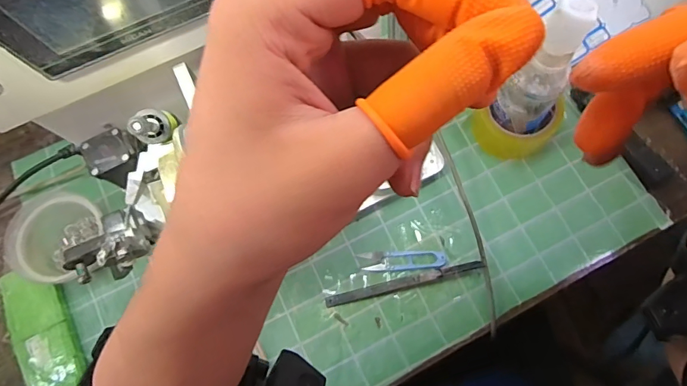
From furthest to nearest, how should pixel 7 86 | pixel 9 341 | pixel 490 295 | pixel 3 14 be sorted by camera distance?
pixel 9 341
pixel 490 295
pixel 7 86
pixel 3 14

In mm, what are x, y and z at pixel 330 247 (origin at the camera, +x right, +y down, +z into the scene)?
(-13, 65, 498)

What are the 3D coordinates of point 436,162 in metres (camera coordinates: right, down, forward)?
(0.113, -0.036, 0.495)

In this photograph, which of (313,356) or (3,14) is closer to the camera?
(3,14)

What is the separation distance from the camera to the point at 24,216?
1.636ft

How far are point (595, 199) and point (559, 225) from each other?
58 mm

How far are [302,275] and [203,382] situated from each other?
0.296 m

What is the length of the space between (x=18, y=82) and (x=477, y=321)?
45.8cm

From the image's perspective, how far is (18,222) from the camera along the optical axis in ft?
1.618

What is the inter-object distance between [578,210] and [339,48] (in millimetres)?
436

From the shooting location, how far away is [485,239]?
1.572ft

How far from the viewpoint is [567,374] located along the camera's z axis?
0.591 m

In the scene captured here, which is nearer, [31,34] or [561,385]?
[31,34]

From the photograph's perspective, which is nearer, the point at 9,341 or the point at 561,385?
the point at 9,341

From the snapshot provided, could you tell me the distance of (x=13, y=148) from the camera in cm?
58.7

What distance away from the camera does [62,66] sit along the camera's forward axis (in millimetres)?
315

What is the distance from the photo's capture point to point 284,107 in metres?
0.124

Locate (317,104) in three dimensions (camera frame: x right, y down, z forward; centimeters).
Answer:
(-0.7, -2.7, 12.9)

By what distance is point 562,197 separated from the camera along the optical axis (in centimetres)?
48.1

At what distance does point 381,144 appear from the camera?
0.370 ft

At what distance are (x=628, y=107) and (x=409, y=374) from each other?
381 millimetres

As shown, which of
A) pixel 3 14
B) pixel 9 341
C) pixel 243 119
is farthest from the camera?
pixel 9 341
